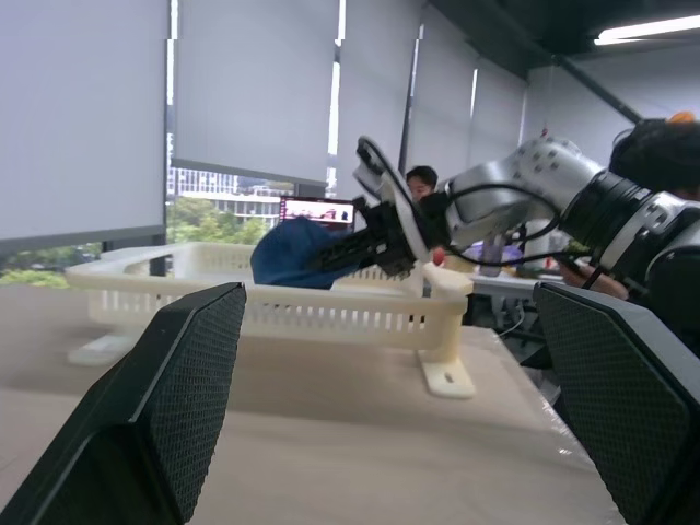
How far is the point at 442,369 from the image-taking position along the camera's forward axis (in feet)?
1.350

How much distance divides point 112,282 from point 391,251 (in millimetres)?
230

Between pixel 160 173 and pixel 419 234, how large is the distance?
1134 millimetres

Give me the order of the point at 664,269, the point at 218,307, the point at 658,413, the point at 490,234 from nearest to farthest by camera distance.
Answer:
1. the point at 658,413
2. the point at 218,307
3. the point at 664,269
4. the point at 490,234

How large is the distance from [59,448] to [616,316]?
8.6 cm

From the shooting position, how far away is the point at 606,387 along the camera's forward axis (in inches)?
2.92

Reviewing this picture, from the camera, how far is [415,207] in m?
0.364

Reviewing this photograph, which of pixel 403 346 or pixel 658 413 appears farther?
pixel 403 346

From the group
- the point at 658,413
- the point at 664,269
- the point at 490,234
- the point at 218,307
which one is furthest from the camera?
the point at 490,234

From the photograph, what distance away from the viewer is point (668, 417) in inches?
2.39

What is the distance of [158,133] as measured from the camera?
4.117 feet

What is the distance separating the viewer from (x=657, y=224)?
11.66 inches

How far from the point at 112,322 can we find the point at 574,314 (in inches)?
14.24

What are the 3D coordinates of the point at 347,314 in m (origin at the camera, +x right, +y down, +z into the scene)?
(-0.002, 0.039, 0.343)

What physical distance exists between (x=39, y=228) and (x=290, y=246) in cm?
89.1

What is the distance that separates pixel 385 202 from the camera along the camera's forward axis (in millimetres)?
374

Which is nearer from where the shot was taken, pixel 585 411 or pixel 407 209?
pixel 585 411

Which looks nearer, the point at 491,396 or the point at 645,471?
the point at 645,471

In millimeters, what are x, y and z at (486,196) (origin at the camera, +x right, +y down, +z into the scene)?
(111, -56, 351)

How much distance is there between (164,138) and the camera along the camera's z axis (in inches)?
50.38

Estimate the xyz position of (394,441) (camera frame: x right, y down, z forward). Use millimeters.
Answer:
(31, 124, 301)

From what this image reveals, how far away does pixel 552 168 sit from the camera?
336 mm
